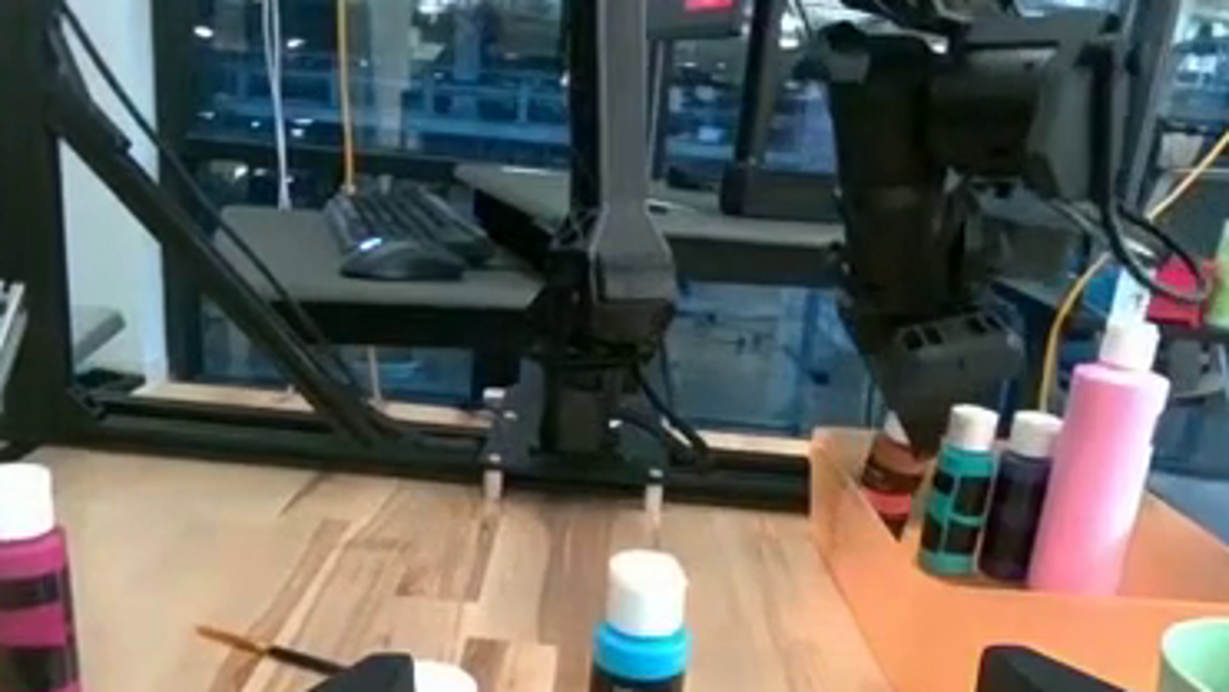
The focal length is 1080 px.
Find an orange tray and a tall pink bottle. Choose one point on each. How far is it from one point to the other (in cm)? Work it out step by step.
Orange tray: at (929, 617), depth: about 47.6 cm
Tall pink bottle: at (1118, 392), depth: about 57.4 cm
Offset in the image plane: about 17.1 cm
Depth offset = 57.4 - 47.6 = 9.8 cm
Total distance = sqrt(offset in the image plane^2 + depth offset^2) = sqrt(17.1^2 + 9.8^2) = 19.7 cm
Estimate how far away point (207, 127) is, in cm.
327.3
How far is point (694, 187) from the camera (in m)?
1.585
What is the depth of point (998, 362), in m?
0.490
